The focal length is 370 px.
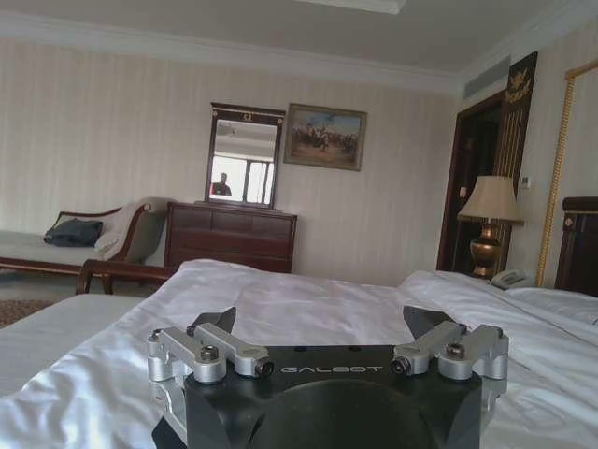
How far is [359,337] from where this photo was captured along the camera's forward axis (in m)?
1.04

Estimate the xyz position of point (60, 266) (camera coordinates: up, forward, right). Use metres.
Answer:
(-0.302, 2.991, -1.970)

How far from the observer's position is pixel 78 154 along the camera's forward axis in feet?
12.03

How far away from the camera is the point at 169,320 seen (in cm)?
101.6

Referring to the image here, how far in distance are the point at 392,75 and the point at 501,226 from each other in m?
1.93

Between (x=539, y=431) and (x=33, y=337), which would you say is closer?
(x=539, y=431)

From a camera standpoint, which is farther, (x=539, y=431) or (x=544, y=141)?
(x=544, y=141)

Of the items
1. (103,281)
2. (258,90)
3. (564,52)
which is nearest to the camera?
(564,52)

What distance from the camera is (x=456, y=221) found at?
376.3 centimetres

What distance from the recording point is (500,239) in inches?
110.85

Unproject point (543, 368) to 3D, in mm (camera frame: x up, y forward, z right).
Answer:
(-351, 923, 614)

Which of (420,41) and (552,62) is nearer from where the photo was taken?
(552,62)

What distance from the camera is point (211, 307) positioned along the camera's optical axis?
3.715 ft

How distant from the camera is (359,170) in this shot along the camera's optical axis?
3.83 m

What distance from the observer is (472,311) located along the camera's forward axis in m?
1.31

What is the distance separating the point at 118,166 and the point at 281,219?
70.60 inches

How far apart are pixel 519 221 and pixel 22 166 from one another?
4456mm

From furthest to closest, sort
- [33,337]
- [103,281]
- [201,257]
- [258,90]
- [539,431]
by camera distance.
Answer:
[258,90] > [201,257] > [103,281] > [33,337] > [539,431]

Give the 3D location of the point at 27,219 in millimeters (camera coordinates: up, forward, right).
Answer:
(100, 3683, -2759)

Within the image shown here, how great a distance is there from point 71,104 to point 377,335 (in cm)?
391.0

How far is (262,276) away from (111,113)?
2.96 meters

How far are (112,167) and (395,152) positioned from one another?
2899 millimetres

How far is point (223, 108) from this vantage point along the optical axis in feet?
11.87
